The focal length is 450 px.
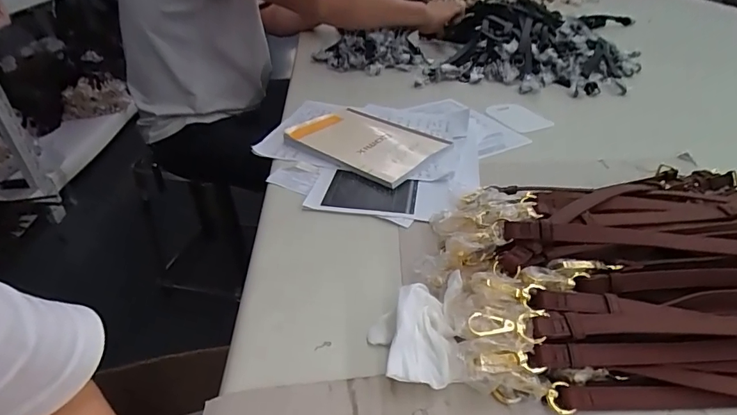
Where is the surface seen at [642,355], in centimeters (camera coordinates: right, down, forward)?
(20.4, 11.0, 33.8)

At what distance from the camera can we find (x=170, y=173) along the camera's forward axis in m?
1.283

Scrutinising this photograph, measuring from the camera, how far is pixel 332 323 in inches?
16.09

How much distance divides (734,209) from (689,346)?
0.185m

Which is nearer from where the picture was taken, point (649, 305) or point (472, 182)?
point (649, 305)

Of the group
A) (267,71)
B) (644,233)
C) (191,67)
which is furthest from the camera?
(267,71)

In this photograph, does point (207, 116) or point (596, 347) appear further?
point (207, 116)

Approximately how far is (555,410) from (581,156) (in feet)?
1.376

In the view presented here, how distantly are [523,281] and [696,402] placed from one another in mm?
145

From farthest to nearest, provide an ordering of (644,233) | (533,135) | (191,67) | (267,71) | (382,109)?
1. (267,71)
2. (191,67)
3. (382,109)
4. (533,135)
5. (644,233)

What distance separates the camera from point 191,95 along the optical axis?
3.549 feet

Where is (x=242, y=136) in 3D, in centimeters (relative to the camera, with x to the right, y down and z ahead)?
(-29.3, -16.6, 105.9)

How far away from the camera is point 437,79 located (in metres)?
0.925

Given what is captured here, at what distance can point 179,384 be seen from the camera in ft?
2.405

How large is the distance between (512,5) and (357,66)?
1.657ft

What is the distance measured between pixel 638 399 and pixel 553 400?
0.065 m

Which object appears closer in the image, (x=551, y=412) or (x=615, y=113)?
(x=551, y=412)

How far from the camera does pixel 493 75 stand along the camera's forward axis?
0.904 metres

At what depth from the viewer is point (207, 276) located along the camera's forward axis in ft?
4.861

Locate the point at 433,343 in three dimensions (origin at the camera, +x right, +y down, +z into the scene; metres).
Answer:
(0.051, 0.107, 0.357)

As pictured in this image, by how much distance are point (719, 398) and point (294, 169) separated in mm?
504

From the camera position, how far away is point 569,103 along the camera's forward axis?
2.775 ft

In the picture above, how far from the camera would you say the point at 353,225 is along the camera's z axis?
20.79 inches
